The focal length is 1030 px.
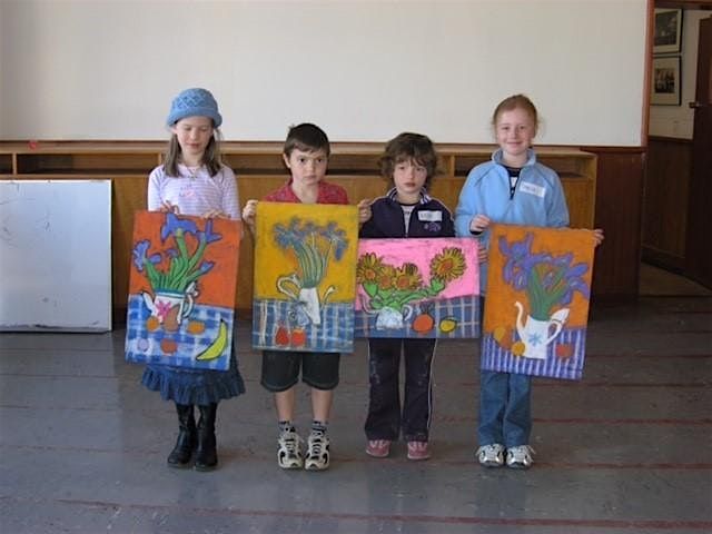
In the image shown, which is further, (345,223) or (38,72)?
(38,72)

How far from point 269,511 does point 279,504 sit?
2.1 inches

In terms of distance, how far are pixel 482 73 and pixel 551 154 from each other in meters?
0.69

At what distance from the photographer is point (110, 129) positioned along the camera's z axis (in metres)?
6.00

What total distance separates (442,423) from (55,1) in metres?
3.51

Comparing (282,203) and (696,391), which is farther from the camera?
(696,391)

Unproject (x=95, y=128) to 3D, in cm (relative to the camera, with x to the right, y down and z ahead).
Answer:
(-152, -81, 599)

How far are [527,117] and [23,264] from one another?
3166 millimetres

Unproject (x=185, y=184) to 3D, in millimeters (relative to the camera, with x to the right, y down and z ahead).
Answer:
(-554, -269, 3328)

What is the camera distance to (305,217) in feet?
10.6

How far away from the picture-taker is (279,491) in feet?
10.7

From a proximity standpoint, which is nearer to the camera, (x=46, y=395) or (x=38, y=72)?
(x=46, y=395)

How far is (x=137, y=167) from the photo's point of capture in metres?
5.93

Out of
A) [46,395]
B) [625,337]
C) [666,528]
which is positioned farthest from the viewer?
[625,337]

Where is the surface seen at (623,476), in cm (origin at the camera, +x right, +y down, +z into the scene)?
(89, 70, 342)

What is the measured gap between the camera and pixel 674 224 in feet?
25.1

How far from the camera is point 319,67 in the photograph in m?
5.98

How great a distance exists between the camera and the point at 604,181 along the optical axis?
6.14 meters

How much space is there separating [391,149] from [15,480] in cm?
162

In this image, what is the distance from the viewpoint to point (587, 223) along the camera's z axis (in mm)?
5789

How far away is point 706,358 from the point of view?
196 inches

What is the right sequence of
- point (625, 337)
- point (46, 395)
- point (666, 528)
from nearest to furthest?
1. point (666, 528)
2. point (46, 395)
3. point (625, 337)

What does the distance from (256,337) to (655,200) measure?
5.38 metres
